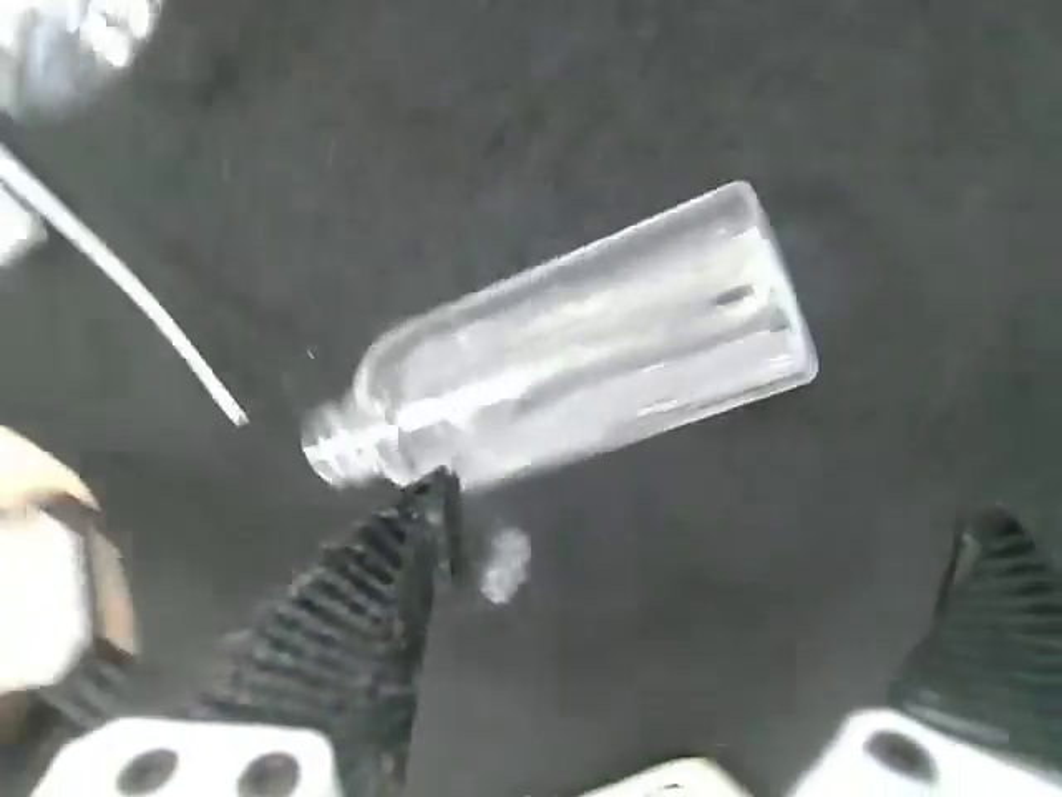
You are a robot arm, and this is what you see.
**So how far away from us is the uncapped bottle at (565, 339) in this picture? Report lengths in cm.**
18.6 centimetres

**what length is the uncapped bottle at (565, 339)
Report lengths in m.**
0.133 metres

